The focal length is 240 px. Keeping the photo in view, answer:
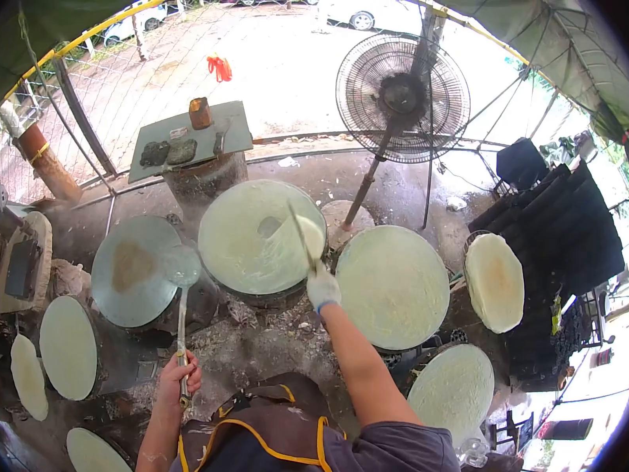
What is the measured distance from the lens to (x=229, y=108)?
85.5 centimetres

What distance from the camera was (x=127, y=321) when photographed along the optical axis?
1.731 ft

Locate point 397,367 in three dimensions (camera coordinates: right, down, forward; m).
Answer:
(0.299, 0.456, 0.720)

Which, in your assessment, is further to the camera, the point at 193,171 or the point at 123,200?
the point at 123,200

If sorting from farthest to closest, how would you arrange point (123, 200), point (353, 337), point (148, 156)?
1. point (123, 200)
2. point (148, 156)
3. point (353, 337)

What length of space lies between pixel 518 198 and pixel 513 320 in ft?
4.00

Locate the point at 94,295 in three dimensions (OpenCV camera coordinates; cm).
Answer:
(-74.1, 20.0, 54.2)

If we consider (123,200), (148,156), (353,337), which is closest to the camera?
(353,337)

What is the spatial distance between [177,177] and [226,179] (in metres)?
0.19

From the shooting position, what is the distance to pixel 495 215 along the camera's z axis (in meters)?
1.47

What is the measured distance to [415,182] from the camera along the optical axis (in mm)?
2058

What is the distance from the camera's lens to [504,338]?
1.32 metres

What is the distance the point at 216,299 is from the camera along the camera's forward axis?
1.06 m

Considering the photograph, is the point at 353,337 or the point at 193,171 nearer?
the point at 353,337

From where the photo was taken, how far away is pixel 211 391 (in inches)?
44.27

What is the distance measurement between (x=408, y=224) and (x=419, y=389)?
1456mm

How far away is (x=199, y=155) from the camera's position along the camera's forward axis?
28.79 inches

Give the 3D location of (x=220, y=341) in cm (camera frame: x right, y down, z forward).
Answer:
(-55.4, 63.0, 126.3)

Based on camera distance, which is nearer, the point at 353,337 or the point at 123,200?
the point at 353,337

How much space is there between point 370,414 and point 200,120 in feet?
3.19

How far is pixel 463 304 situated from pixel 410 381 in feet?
1.51

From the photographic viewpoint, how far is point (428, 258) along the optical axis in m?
0.74

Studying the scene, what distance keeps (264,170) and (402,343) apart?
62.76 inches
